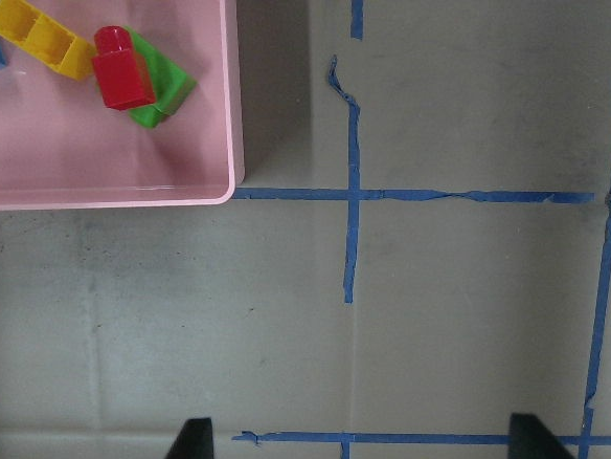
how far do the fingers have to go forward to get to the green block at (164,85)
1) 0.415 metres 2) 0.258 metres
2
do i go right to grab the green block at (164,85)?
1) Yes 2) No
2
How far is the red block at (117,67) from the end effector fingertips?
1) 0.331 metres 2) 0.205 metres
1
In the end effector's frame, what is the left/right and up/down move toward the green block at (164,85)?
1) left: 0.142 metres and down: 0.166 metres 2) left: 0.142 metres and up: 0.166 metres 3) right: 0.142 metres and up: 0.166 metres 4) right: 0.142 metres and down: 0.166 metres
2
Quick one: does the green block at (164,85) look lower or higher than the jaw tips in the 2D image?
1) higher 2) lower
1
